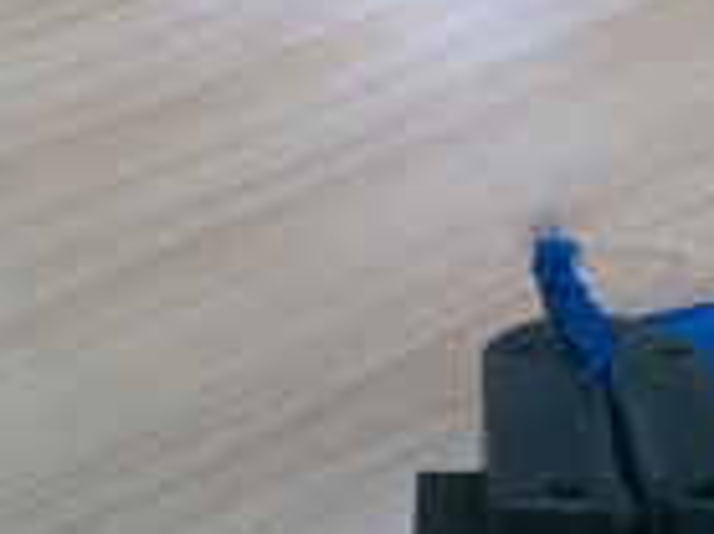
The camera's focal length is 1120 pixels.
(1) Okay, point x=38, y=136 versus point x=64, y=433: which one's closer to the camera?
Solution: The closer one is point x=64, y=433.
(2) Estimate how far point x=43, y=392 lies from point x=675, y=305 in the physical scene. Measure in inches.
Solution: roughly 4.6 inches
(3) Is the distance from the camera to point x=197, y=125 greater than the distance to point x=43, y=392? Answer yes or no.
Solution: Yes
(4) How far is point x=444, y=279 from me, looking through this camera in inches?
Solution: About 8.5 inches.
